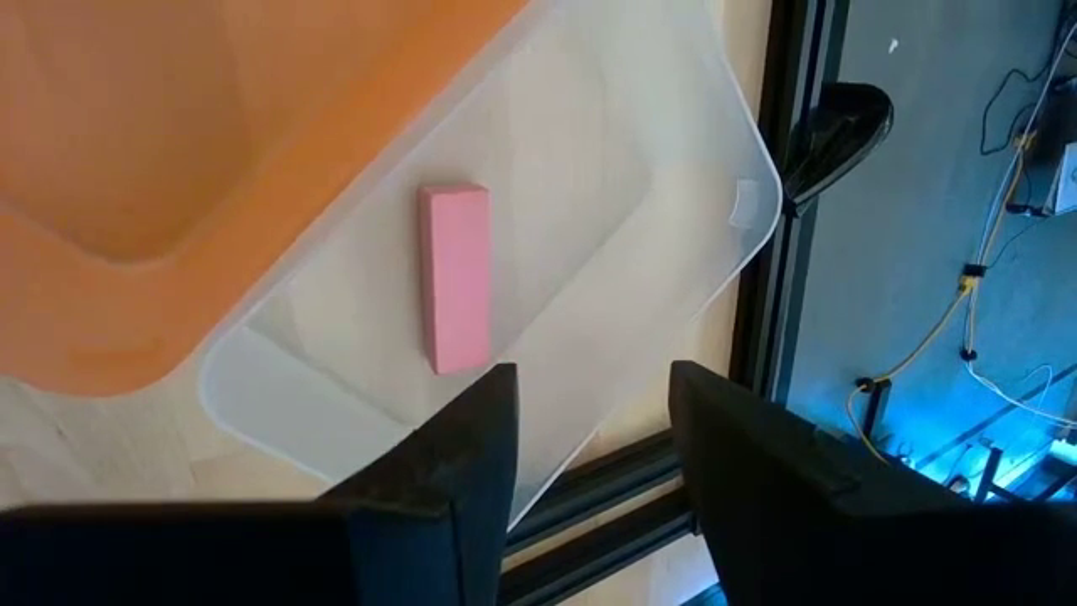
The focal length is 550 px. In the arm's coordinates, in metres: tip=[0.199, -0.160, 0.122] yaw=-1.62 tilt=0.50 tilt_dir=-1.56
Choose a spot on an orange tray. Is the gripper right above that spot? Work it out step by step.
Orange tray: pixel (199, 111)
Where the gripper would land: (407, 254)
Error right in the image ~ -0.064 m
Error up in the image ~ 0.054 m
Image right, in the arm's axes = (cos(yaw), sin(yaw)) = (cos(-1.62), sin(-1.62)) = (-0.049, -0.999)
Image up, in the arm's axes = (-sin(yaw), cos(yaw)) = (0.999, -0.049)
Move = error right * image right + error up * image up = -0.064 * (-0.049, -0.999) + 0.054 * (0.999, -0.049) = (0.057, 0.061) m
New position = tip + move = (0.199, -0.160) + (0.057, 0.061) = (0.256, -0.099) m
Distance to move = sqrt(0.057**2 + 0.061**2) = 0.083 m
Lined up (within 0.02 m)? 0.083 >= 0.02, so no
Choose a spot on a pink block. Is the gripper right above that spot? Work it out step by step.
Pink block: pixel (455, 207)
Where the gripper would land: (407, 254)
Error right in the image ~ 0.015 m
Error up in the image ~ 0.020 m
Image right, in the arm's axes = (cos(yaw), sin(yaw)) = (cos(-1.62), sin(-1.62)) = (-0.049, -0.999)
Image up, in the arm's axes = (-sin(yaw), cos(yaw)) = (0.999, -0.049)
Move = error right * image right + error up * image up = 0.015 * (-0.049, -0.999) + 0.020 * (0.999, -0.049) = (0.019, -0.016) m
New position = tip + move = (0.199, -0.160) + (0.019, -0.016) = (0.218, -0.176) m
Distance to move = sqrt(0.019**2 + (-0.016)**2) = 0.025 m
Lined up (within 0.02 m)? 0.025 >= 0.02, so no
